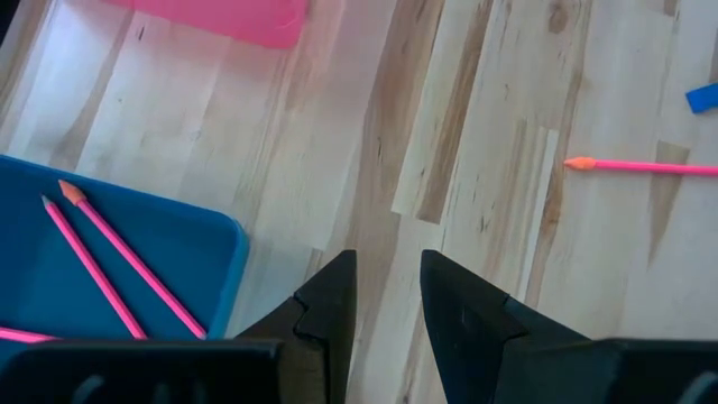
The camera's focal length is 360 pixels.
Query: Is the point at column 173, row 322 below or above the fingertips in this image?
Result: below
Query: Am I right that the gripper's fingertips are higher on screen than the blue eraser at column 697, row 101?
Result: no
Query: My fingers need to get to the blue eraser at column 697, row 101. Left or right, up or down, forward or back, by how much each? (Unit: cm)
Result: 30.6cm right, then 3.2cm up, then 25.8cm forward
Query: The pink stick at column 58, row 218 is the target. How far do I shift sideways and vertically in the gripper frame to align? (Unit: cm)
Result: 25.9cm left, then 5.5cm down
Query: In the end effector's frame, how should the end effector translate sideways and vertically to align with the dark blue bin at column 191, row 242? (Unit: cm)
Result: 15.3cm left, then 7.7cm down
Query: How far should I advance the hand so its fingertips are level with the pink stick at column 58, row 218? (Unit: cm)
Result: 17.6cm
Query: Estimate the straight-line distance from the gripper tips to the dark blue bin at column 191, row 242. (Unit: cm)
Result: 24.6cm
